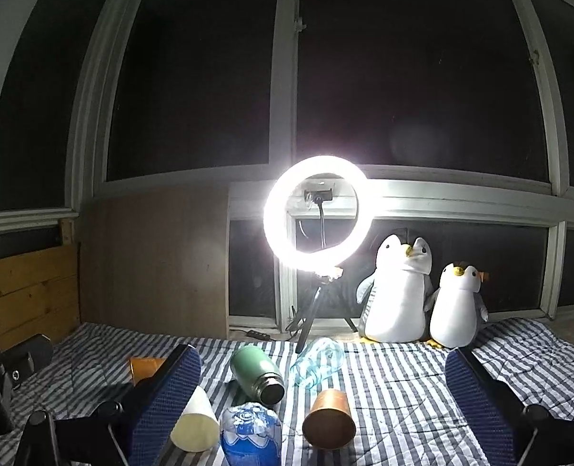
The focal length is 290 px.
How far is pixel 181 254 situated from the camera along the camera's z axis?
0.762 metres

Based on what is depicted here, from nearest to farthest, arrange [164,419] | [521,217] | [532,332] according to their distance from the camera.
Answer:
[164,419]
[532,332]
[521,217]

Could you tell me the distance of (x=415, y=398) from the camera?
423 millimetres

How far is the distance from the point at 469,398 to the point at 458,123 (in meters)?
0.896

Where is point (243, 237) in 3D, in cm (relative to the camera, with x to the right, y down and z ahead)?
(-12.8, 1.2, 85.7)

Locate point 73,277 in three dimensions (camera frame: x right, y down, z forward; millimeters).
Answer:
(-725, 124, 791)

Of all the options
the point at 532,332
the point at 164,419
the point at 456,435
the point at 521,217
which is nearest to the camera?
the point at 164,419

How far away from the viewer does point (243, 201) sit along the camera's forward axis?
30.93 inches

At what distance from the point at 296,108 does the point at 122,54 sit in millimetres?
737

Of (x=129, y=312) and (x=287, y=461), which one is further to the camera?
(x=129, y=312)

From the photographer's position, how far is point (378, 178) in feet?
2.500

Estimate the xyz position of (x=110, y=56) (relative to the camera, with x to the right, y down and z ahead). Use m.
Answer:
(-0.690, -0.685, 0.823)

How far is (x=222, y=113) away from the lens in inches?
31.86

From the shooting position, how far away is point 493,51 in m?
0.697

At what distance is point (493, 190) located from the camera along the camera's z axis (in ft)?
2.220

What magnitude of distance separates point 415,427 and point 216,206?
26.52 inches

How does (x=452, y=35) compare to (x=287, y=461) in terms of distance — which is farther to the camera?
(x=452, y=35)

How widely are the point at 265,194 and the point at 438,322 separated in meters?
0.545

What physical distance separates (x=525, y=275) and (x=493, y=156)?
410mm

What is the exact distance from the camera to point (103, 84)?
0.830 m

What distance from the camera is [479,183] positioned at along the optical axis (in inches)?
28.53

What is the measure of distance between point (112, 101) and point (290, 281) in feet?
2.952

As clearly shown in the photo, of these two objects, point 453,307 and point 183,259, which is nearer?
point 453,307
